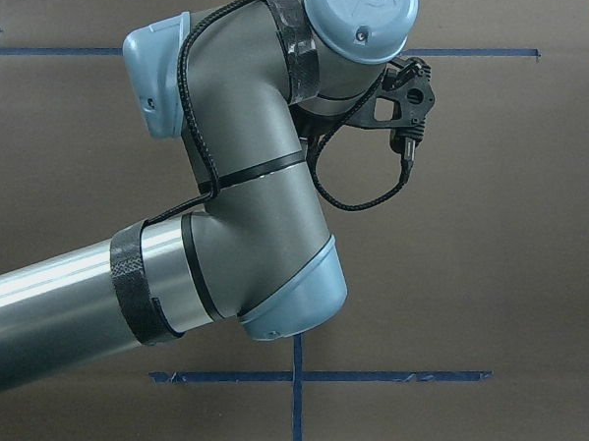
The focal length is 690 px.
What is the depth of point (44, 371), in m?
0.44
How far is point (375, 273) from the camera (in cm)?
79.6
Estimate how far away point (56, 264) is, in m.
0.45
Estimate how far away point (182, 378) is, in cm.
75.8
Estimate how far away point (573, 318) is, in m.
0.78
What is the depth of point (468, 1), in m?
0.93
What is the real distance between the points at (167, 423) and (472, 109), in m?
0.51
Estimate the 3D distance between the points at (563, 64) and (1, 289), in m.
0.72
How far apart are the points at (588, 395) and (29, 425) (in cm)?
60.7
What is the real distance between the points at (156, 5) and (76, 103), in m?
0.17
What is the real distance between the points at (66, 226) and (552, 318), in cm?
57.6
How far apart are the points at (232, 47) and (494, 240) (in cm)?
49.6
